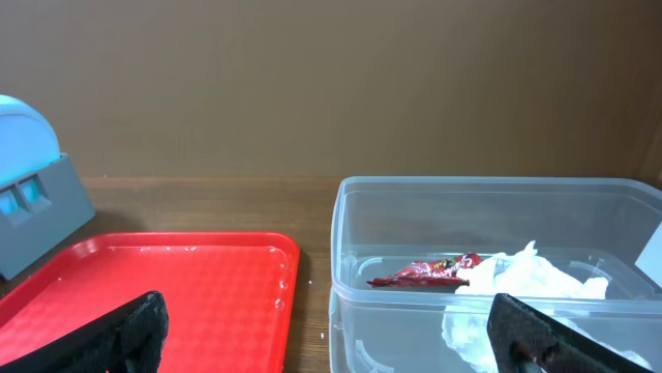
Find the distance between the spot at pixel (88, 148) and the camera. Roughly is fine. 65 centimetres
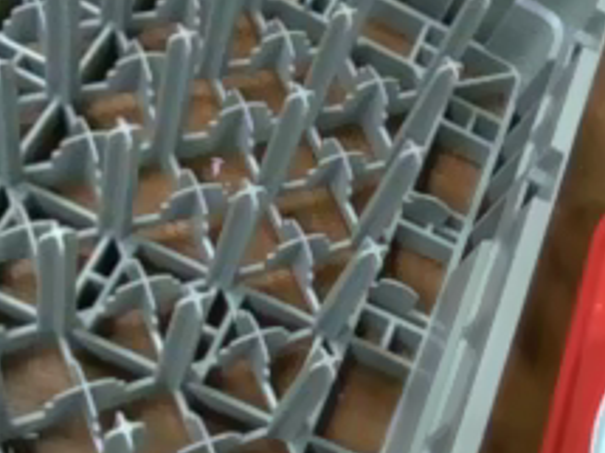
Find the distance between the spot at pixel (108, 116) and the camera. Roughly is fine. 46 centimetres
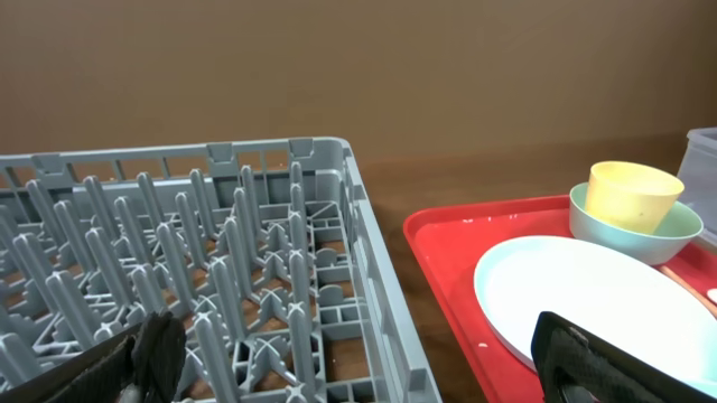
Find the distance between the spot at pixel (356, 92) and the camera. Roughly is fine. 59 centimetres
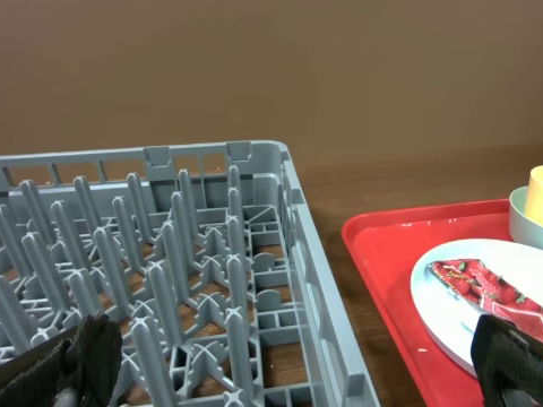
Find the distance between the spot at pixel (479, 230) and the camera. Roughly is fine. 43 centimetres
